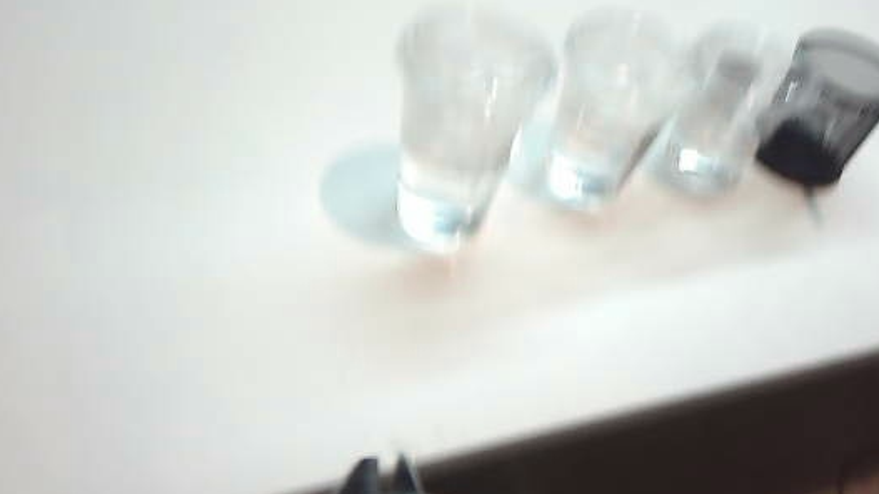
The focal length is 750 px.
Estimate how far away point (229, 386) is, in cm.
42.7
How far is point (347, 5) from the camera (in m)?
0.70
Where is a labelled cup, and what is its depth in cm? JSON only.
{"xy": [479, 67], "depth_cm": 43.4}
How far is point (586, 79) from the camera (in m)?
0.49
